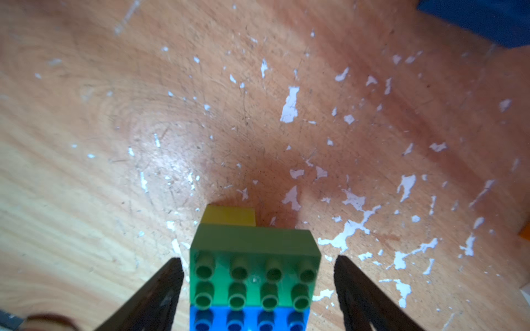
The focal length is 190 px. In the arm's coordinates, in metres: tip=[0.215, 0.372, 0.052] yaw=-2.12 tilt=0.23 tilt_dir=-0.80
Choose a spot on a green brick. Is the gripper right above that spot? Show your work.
Green brick: pixel (255, 274)
Where the gripper would land: (261, 267)
Error right in the image ≈ -0.004 m
Error up in the image ≈ 0.002 m
Image right, in the arm's axes = (cos(yaw), sin(yaw)) = (cos(-2.12), sin(-2.12)) = (-0.522, -0.853)
Image up, in the arm's axes = (-sin(yaw), cos(yaw)) = (0.853, -0.522)
Move = error right × image right + error up × image up = -0.004 × (-0.522, -0.853) + 0.002 × (0.853, -0.522) = (0.004, 0.002) m
Goal = tip + move = (0.215, 0.372) + (0.004, 0.002) = (0.219, 0.374) m
Length of the move = √(0.004² + 0.002²) = 0.004 m
Lined up (within 0.02 m)? 0.004 < 0.02, so yes
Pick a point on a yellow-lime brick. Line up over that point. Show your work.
Yellow-lime brick: pixel (230, 215)
Where the gripper would land: (261, 267)
Error right in the image ≈ -0.019 m
Error up in the image ≈ 0.015 m
Image right, in the arm's axes = (cos(yaw), sin(yaw)) = (cos(-2.12), sin(-2.12)) = (-0.522, -0.853)
Image up, in the arm's axes = (-sin(yaw), cos(yaw)) = (0.853, -0.522)
Move = error right × image right + error up × image up = -0.019 × (-0.522, -0.853) + 0.015 × (0.853, -0.522) = (0.023, 0.008) m
Goal = tip + move = (0.215, 0.372) + (0.023, 0.008) = (0.238, 0.380) m
Length of the move = √(0.023² + 0.008²) = 0.024 m
Lined up before moving (within 0.02 m)? 0.024 ≥ 0.02, so no
